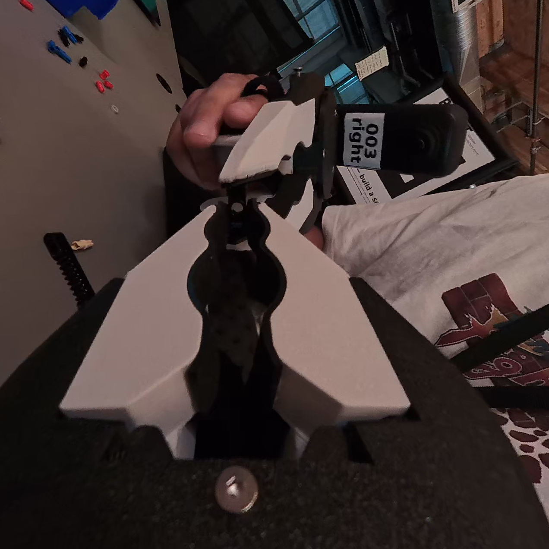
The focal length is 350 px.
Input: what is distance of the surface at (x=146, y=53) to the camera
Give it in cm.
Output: The camera is 51.1 centimetres from the surface at (x=146, y=53).
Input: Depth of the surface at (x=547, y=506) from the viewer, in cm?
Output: Approximately 24.8 centimetres.
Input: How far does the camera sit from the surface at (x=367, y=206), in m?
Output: 0.479 metres.
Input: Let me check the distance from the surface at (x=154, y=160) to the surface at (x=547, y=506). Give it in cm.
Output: approx 41.1 centimetres
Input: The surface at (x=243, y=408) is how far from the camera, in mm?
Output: 242 millimetres from the camera.
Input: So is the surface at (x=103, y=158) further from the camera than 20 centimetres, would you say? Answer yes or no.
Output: yes
